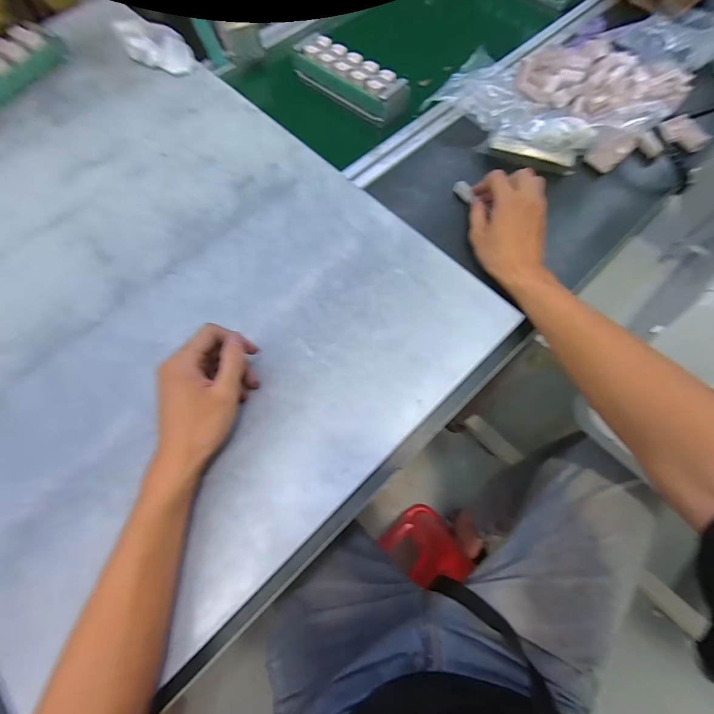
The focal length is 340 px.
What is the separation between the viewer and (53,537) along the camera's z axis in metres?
0.312

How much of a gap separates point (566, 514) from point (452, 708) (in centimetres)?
26.2

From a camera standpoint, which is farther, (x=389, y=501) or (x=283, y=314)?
(x=389, y=501)

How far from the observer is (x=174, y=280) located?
399mm

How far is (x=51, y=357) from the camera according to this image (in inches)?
14.38

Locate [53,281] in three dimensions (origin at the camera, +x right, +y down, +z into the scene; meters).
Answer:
(-0.349, -0.087, 0.392)

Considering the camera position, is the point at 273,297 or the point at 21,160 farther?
the point at 21,160

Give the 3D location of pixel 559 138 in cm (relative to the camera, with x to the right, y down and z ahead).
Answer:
(26.4, -28.5, 44.5)

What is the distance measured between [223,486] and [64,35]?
812 mm

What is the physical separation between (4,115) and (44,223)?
0.243 metres

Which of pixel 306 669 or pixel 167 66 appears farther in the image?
pixel 167 66

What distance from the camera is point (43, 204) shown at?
0.450 metres

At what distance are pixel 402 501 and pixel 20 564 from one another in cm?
87.6

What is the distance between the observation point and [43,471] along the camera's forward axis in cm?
33.0

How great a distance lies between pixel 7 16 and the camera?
0.570 metres

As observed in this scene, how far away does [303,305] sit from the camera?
380 mm

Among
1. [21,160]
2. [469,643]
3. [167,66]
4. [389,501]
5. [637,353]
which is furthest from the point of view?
[389,501]

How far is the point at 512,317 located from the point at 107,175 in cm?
55.7

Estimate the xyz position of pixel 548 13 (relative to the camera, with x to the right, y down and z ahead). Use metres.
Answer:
(0.365, -0.654, 0.649)

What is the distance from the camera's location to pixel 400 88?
50.8 cm

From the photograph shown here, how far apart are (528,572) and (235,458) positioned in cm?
41.6

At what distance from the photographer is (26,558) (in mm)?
304

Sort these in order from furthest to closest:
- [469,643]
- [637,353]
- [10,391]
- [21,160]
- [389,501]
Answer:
[389,501] > [21,160] > [469,643] > [10,391] > [637,353]
